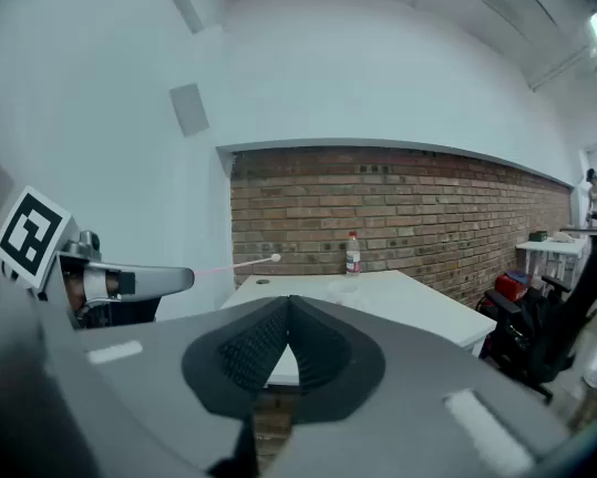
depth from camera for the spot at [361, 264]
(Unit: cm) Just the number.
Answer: 86.7
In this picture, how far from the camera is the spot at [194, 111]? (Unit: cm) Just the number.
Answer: 54.3
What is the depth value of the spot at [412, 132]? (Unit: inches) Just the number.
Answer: 25.9
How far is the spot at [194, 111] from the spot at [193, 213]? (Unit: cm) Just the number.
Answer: 47.1
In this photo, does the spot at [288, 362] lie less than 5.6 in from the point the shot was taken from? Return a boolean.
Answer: false
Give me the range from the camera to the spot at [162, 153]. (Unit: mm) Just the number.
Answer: 519
